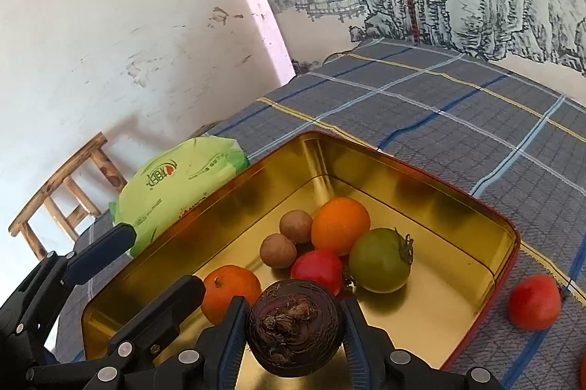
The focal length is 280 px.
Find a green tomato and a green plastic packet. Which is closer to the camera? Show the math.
Green tomato: pixel (378, 260), depth ≈ 14.5 cm
Green plastic packet: pixel (183, 182), depth ≈ 22.4 cm
Comparison: 14.5 < 22.4
Closer to the camera: green tomato
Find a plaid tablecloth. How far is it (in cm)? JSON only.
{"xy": [495, 114], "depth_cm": 24.1}
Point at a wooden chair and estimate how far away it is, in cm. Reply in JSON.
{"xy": [82, 196], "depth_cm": 60.3}
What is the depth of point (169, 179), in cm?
22.6
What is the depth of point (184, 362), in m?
0.07
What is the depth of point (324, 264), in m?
0.16
